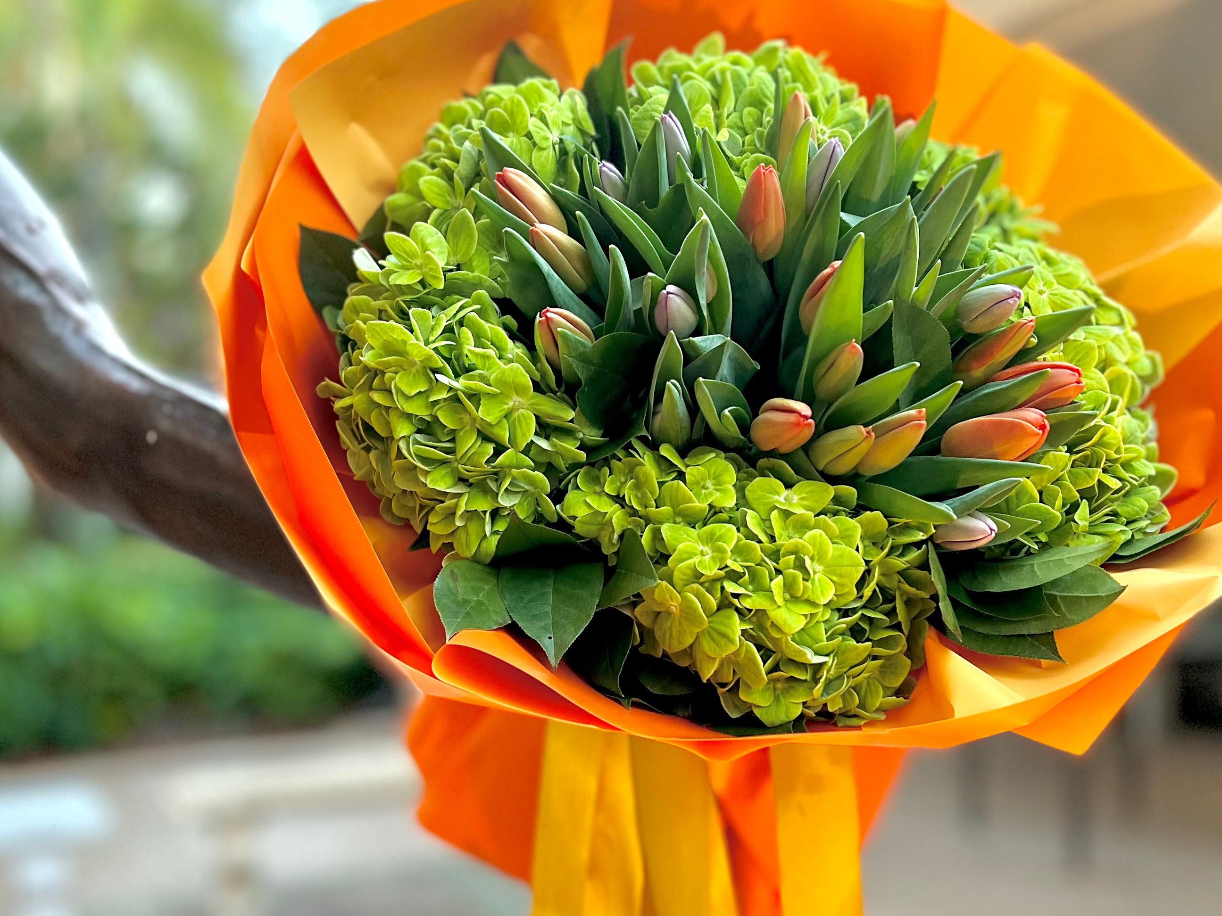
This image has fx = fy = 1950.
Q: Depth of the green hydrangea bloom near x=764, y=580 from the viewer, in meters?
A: I'd say 0.899 metres.
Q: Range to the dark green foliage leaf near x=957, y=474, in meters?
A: The depth is 0.947 metres.
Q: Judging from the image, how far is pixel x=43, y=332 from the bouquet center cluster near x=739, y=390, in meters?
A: I get 0.454 metres.
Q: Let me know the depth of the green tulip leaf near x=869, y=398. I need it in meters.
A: 0.935 metres.
